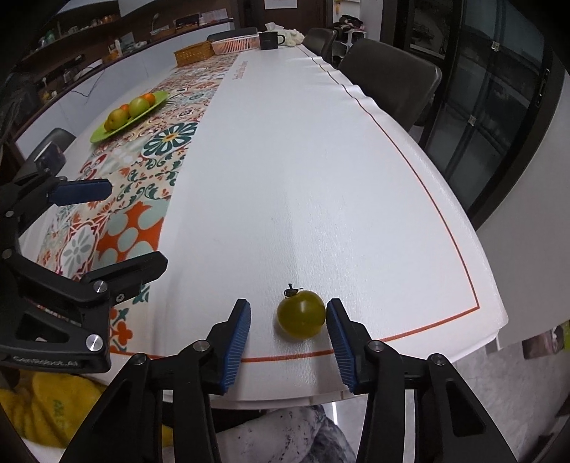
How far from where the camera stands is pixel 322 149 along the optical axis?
0.747ft

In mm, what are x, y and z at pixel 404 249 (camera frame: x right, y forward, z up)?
(93, 159, -3)

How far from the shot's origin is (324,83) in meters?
0.36

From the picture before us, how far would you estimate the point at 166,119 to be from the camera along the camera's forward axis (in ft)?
1.03

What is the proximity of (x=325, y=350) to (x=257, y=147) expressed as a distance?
8.48 inches

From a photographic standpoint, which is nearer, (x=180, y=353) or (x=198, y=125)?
(x=180, y=353)

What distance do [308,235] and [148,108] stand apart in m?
0.45

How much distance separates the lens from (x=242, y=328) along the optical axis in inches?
4.00

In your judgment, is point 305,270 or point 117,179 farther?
point 117,179

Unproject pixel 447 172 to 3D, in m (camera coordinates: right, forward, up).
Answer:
(1.029, 1.093, 0.469)

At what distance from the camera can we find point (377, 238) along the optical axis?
6.51 inches

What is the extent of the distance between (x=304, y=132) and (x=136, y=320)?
0.27m

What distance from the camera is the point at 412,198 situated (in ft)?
0.61

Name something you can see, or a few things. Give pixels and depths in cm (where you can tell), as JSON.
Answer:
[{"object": "long white table", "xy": [302, 160], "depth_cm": 21.7}, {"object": "dark stem", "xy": [290, 292], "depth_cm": 12.5}, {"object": "wicker basket", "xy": [194, 57]}, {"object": "patterned runner", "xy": [149, 167], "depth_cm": 23.1}, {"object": "green plate", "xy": [103, 134]}, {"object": "black mug", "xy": [268, 39]}]

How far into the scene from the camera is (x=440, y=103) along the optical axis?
98.9 centimetres

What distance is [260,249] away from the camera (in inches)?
6.47

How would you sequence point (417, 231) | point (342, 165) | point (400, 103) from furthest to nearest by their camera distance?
point (400, 103), point (342, 165), point (417, 231)

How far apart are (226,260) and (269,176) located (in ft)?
0.31
